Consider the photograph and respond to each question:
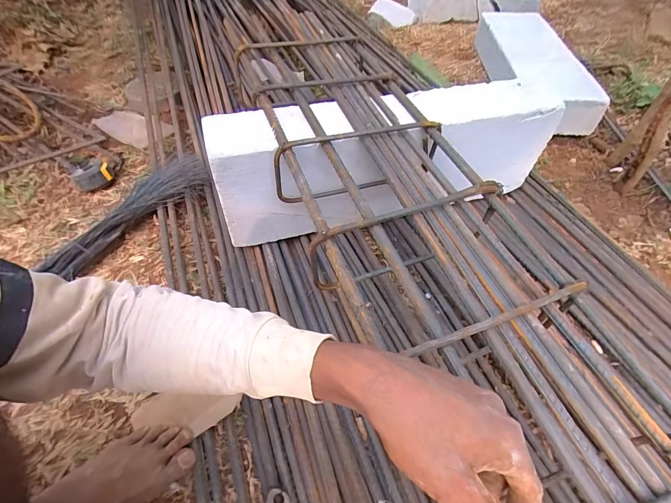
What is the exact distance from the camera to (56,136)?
93.5 cm

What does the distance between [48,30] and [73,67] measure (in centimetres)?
29.8

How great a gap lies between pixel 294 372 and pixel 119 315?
0.518ft

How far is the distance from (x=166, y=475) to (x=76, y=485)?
0.10 metres

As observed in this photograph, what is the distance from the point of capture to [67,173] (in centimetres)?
86.9

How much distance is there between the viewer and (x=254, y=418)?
49.5 cm

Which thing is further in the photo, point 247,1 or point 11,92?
point 247,1

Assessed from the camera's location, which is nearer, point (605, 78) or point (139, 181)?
point (139, 181)

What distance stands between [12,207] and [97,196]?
0.19 m

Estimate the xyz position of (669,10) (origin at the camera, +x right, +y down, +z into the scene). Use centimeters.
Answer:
(136.7, -98.7, 143.8)

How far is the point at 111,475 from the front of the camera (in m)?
0.43

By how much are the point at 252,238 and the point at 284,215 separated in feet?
0.23

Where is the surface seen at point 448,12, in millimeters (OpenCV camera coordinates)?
(469, -995, 1463)

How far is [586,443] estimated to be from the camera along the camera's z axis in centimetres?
27.2

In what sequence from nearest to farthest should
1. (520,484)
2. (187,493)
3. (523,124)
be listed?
(520,484) < (187,493) < (523,124)

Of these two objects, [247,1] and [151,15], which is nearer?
[151,15]

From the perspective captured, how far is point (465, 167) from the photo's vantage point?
478 millimetres

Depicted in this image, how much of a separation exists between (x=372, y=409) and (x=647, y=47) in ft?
5.93

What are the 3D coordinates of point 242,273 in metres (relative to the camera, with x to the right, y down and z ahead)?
(-0.168, 0.040, 0.632)

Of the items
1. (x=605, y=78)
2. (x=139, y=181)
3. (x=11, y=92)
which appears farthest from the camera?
(x=605, y=78)

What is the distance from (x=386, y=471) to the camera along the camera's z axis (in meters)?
0.45

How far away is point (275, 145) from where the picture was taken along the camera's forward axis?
48.7 centimetres

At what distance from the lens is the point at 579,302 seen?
0.35 meters
